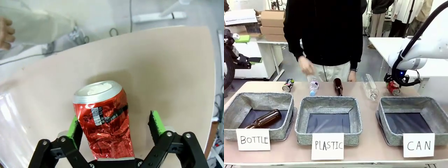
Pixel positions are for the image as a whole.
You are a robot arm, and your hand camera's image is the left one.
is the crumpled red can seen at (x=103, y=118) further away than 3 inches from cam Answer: Yep.
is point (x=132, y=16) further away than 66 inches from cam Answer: Nope.
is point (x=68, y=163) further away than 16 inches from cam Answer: Nope.
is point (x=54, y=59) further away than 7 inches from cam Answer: Nope.
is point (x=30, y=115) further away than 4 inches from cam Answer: Yep.
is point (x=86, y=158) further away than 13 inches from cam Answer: Nope.
